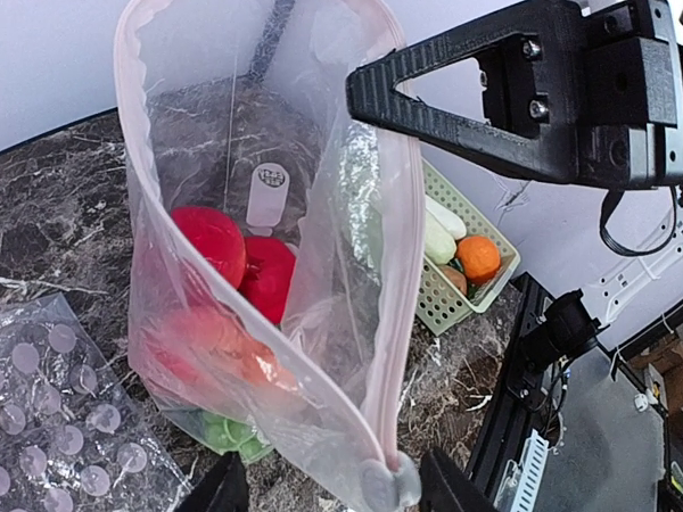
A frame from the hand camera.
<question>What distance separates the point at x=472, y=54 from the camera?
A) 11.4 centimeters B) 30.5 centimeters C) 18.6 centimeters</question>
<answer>A) 11.4 centimeters</answer>
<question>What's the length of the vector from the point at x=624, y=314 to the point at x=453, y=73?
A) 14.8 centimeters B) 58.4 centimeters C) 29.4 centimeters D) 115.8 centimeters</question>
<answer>B) 58.4 centimeters</answer>
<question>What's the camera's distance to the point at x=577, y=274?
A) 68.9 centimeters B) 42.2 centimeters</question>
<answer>A) 68.9 centimeters</answer>
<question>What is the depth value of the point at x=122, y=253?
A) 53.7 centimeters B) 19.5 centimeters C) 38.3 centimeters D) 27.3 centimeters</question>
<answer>C) 38.3 centimeters</answer>
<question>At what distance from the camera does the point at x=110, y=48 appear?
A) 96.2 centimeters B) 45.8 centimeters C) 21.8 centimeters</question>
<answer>B) 45.8 centimeters</answer>
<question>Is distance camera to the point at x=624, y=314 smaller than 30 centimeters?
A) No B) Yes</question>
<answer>A) No</answer>
